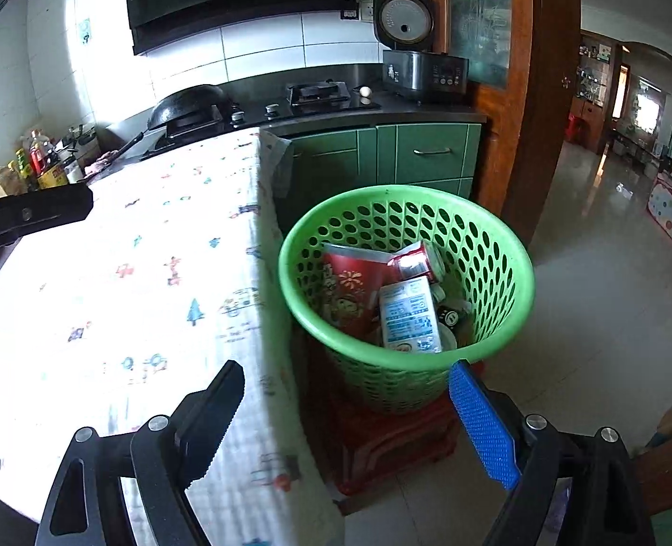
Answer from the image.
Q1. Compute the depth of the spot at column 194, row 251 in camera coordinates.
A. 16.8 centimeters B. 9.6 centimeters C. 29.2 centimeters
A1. C.

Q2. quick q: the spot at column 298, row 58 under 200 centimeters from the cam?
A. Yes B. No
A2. A.

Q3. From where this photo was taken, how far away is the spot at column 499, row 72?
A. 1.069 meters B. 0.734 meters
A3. B.

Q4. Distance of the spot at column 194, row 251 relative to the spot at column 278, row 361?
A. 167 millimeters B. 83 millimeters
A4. A.

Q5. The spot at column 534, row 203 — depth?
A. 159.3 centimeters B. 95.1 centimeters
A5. B.

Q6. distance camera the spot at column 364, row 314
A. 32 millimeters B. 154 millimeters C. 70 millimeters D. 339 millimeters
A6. D.

